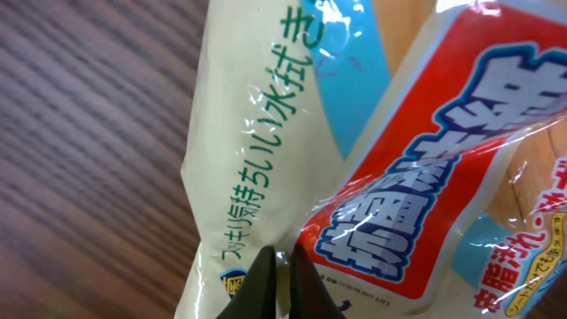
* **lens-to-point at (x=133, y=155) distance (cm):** 10.2
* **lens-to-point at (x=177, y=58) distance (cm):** 8.8
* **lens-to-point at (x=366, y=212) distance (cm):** 9.5
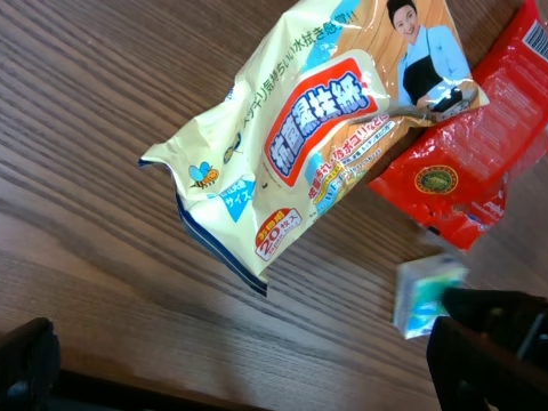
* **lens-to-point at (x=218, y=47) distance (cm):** 22.1
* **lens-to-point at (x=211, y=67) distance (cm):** 22.4
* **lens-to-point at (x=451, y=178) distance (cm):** 27.9
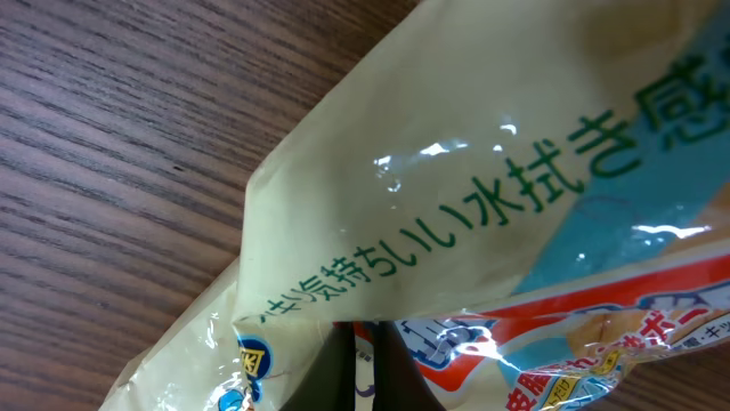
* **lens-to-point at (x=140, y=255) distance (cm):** 9.6
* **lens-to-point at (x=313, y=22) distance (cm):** 7.1
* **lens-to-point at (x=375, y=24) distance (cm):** 7.3
